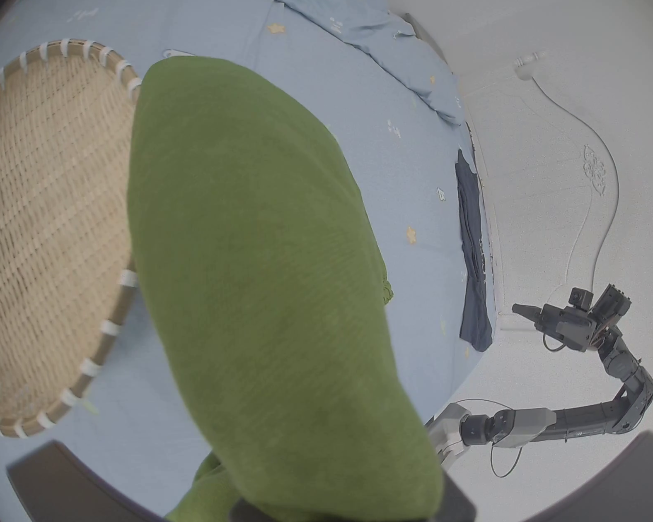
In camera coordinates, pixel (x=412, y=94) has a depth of 52.9 cm.
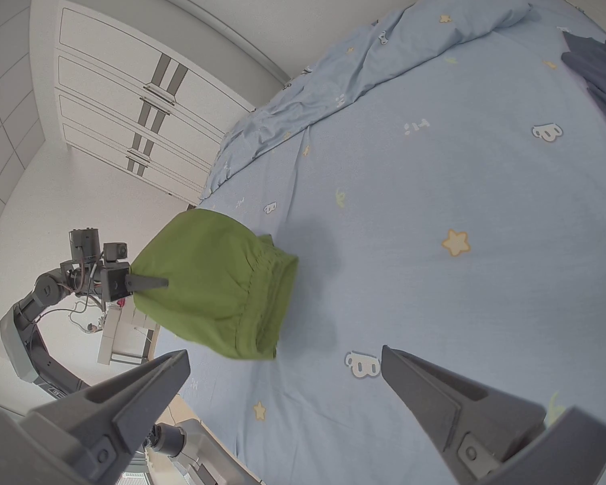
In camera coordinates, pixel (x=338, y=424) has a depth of 23.1 cm.
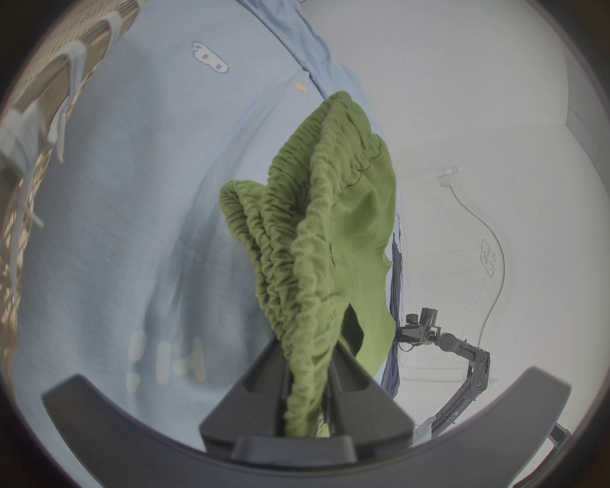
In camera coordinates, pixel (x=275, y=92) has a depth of 17.1 cm.
